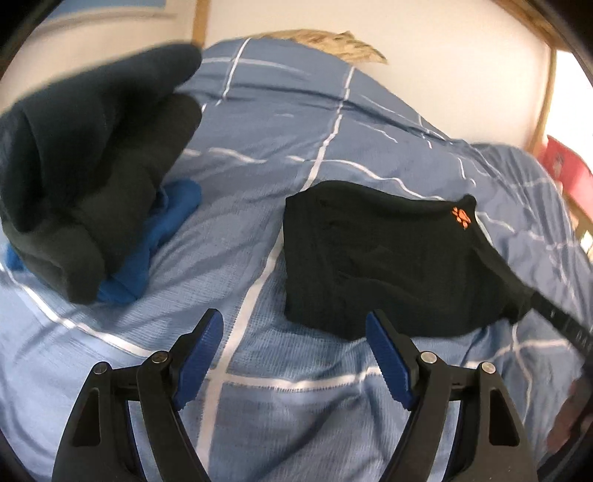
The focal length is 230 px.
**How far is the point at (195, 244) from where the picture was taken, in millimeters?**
The camera is 188mm from the point at (195, 244).

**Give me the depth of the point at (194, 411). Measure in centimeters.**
Estimated at 9.7cm.

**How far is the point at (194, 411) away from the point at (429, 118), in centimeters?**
It comes to 120.9cm.

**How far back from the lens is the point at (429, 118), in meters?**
Somewhere near 0.789m.

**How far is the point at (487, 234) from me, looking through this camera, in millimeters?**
Maybe 284mm.

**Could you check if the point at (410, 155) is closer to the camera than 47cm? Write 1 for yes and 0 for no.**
1

